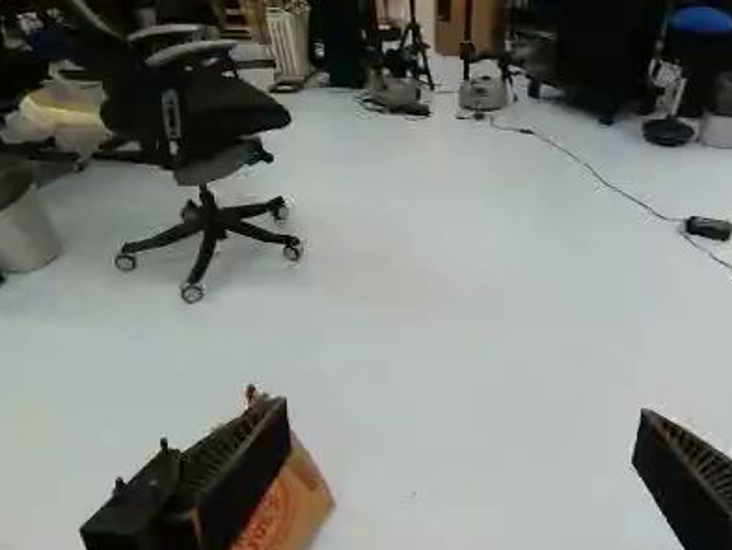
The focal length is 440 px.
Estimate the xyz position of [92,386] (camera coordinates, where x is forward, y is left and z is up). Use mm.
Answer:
(1448, 787, -337)

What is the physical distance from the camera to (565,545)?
0.83 metres

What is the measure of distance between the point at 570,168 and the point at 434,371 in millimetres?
1707

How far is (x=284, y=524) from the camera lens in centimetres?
89.0

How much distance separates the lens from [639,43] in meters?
2.60

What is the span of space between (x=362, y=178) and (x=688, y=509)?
247.1 cm

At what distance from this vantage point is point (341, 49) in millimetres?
3938

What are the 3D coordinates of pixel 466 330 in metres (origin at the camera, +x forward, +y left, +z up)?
(1.421, -0.326, -0.189)

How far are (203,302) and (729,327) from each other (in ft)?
6.00

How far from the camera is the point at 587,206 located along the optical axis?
79.99 inches

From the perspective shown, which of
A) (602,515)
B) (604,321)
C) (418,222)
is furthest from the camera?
(418,222)

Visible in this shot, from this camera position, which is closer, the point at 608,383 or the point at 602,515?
the point at 602,515

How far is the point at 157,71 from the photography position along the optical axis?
1351 mm

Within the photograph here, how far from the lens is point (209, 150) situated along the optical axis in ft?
5.19

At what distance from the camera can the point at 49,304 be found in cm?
183.0

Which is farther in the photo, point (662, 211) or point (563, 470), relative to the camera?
point (662, 211)

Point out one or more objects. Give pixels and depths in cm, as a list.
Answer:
- bag (280, 539): 87.8 cm

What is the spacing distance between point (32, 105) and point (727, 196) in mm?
4276
